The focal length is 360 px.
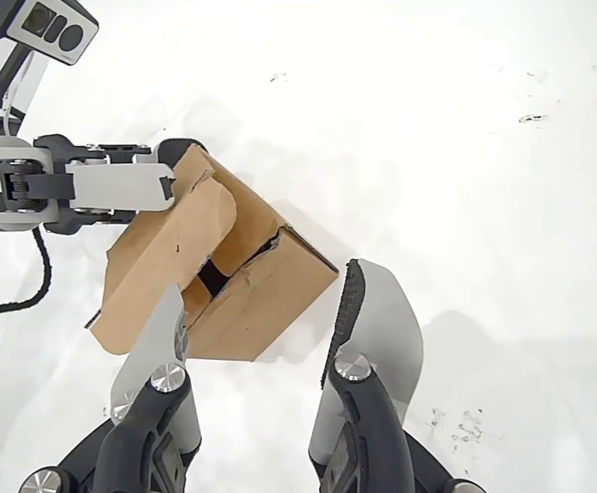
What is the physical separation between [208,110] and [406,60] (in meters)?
0.16

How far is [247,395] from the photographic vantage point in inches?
9.01

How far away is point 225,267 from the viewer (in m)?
0.18

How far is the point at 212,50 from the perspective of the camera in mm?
342

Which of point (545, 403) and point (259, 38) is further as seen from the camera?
point (259, 38)

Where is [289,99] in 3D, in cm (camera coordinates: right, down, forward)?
(-1.0, -11.0, 28.7)

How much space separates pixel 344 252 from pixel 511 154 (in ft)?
0.35

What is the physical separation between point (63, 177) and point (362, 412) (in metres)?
0.16

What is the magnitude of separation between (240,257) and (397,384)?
0.11 m

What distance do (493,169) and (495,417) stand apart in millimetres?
130

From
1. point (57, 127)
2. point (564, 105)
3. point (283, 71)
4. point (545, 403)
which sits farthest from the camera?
point (57, 127)

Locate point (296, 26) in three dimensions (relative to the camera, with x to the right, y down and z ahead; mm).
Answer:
(-4, -174, 305)

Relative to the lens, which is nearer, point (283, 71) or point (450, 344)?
point (450, 344)

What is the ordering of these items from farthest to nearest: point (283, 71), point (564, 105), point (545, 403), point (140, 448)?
point (283, 71) → point (564, 105) → point (545, 403) → point (140, 448)

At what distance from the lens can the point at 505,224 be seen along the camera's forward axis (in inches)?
7.81

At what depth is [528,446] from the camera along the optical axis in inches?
6.43

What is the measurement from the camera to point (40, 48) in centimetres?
20.6

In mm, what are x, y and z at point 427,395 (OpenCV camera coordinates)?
(66, 78, 188)

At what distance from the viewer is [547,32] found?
0.22 m

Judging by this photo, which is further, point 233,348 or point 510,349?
point 233,348

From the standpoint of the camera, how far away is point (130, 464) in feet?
0.20

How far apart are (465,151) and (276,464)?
0.21 m

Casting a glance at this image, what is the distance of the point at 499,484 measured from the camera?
16.3 cm
